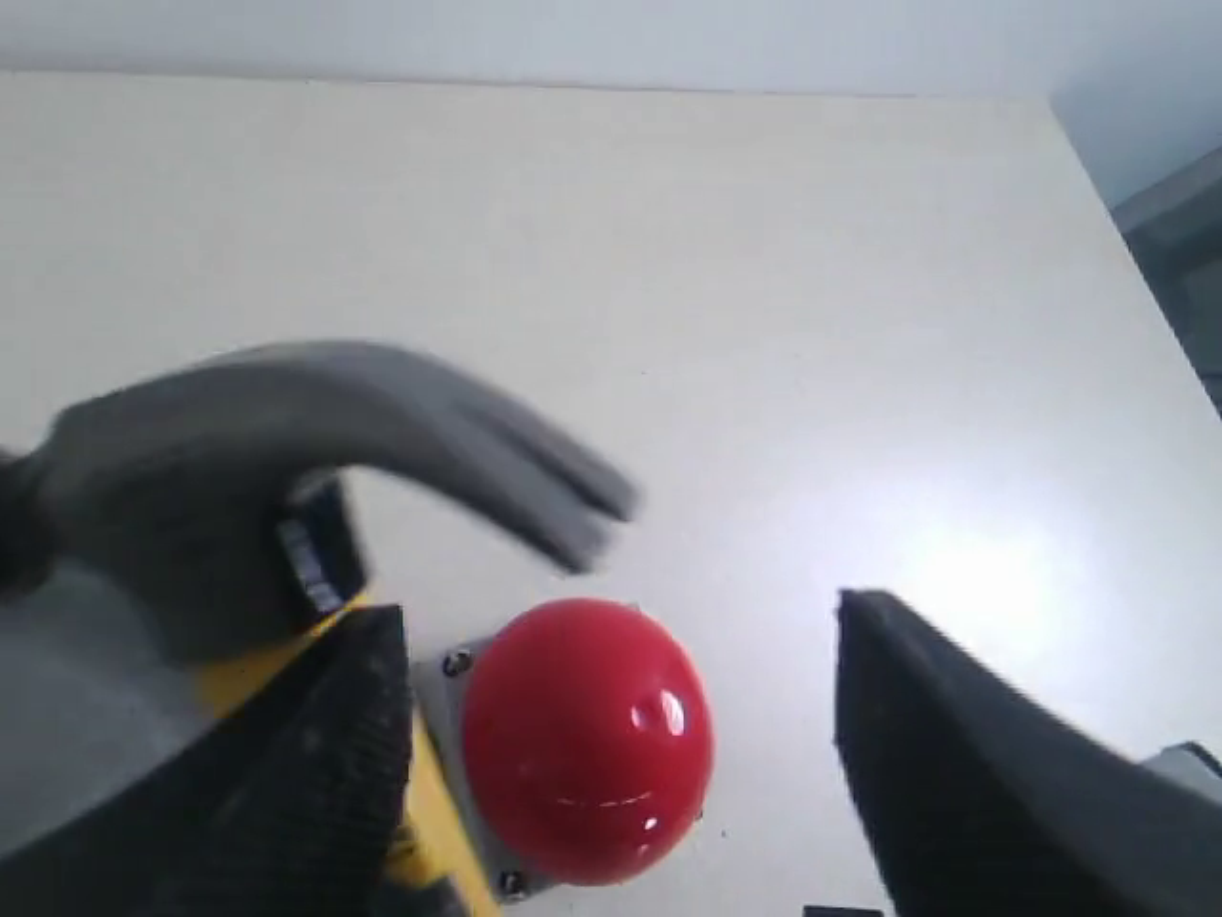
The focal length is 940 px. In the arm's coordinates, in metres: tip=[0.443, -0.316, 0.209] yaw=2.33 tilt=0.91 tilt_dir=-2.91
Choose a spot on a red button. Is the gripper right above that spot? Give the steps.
Red button: pixel (587, 730)
Spot straight below the gripper: (212, 752)
Gap right in the picture ≈ 0.095 m
Gap up in the picture ≈ 0.006 m
Picture right, in the arm's axes = (cos(yaw), sin(yaw)) = (cos(2.33), sin(2.33)) = (-0.688, 0.725)
Picture up, in the arm's axes = (-sin(yaw), cos(yaw)) = (-0.725, -0.688)
Move = gap right × picture right + gap up × picture up = 0.095 × (-0.688, 0.725) + 0.006 × (-0.725, -0.688) = (-0.070, 0.065) m
Goal = tip + move = (0.443, -0.316) + (-0.070, 0.065) = (0.373, -0.251) m
Distance to move = √((-0.070)² + 0.065²) = 0.096 m
Lined up (within 0.02 m)? 0.096 ≥ 0.02, so no
